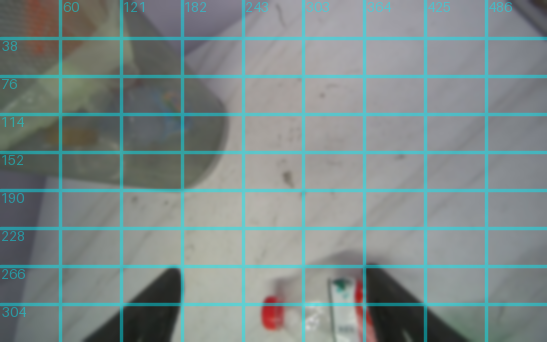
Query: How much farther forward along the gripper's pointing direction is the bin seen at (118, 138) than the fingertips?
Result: 144 millimeters.
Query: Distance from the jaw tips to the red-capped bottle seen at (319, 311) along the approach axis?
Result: 71 millimeters.
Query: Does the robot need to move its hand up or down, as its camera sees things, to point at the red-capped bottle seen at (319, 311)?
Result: Down.
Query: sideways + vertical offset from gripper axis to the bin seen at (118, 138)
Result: Left 166 millimeters / up 16 millimeters.
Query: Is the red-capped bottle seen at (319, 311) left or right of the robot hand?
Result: Right.
